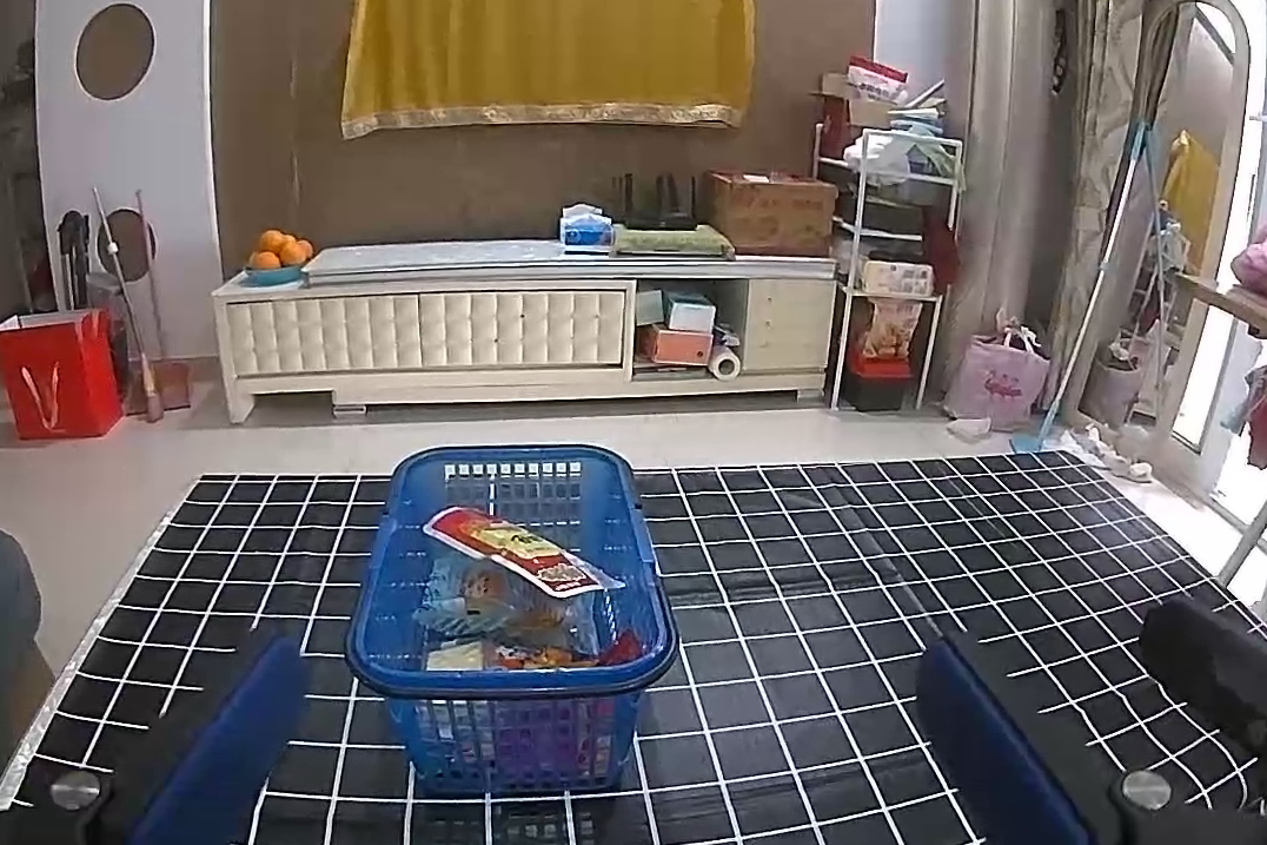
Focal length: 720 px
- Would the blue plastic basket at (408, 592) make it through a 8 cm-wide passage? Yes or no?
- no
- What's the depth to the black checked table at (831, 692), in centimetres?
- 50.5 cm
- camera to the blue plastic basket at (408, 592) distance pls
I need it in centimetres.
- 48.9 cm
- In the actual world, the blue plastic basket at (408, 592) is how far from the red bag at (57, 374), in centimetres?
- 186.2 cm
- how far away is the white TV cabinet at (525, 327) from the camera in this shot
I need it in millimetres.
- 1904 mm
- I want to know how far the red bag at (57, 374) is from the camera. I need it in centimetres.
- 164.0 cm
